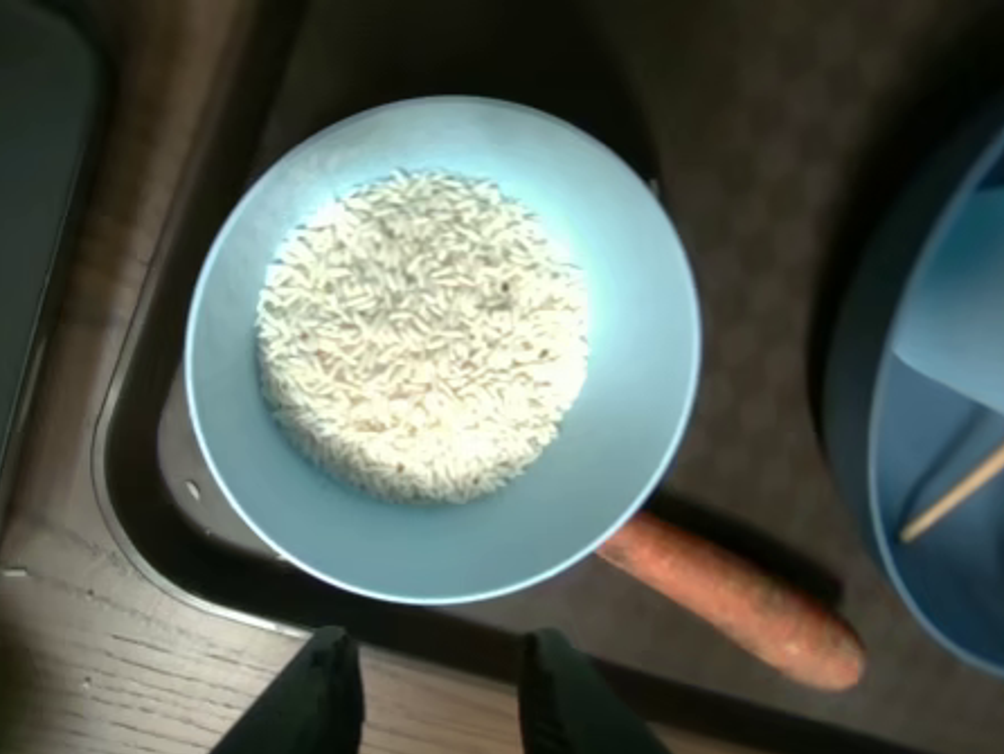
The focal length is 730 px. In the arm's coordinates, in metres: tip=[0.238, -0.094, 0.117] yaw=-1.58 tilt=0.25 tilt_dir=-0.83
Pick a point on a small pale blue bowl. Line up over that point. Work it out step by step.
Small pale blue bowl: at (428, 554)
Where the gripper would land: (355, 418)
Offset right in the picture ≈ 0.017 m
Offset up in the picture ≈ -0.035 m
Picture right, in the arm's axes = (cos(yaw), sin(yaw)) = (cos(-1.58), sin(-1.58)) = (-0.009, -1.000)
Picture up, in the arm's axes = (-sin(yaw), cos(yaw)) = (1.000, -0.009)
Move = offset right × picture right + offset up × picture up = 0.017 × (-0.009, -1.000) + (-0.035) × (1.000, -0.009) = (-0.035, -0.017) m
New position = tip + move = (0.238, -0.094) + (-0.035, -0.017) = (0.203, -0.111) m
Distance to move = √((-0.035)² + (-0.017)²) = 0.039 m
Lined up before the move (within 0.02 m)? 0.039 ≥ 0.02, so no
